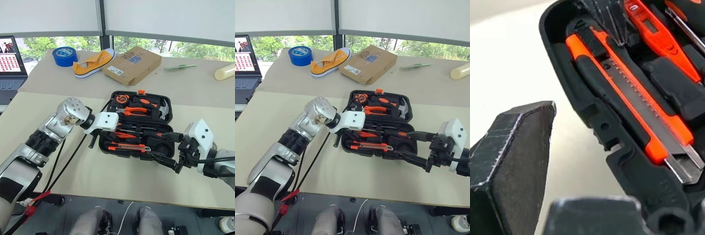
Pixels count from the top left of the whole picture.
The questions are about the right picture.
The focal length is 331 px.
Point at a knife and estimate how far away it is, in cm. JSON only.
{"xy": [632, 92], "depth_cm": 21.2}
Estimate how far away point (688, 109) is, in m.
0.201
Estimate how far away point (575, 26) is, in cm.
25.2
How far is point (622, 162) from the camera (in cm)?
17.9
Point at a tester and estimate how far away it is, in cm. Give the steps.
Position in the image: (651, 33)
Opposite edges: (649, 48), (668, 31)
Size in pixels = √((668 - 649)² + (48 - 31)²) = 25 px
Actual size ≈ 1.9 cm
Distance from the camera = focal length × actual size / size in pixels = 331 × 1.9 / 25 = 25.2 cm
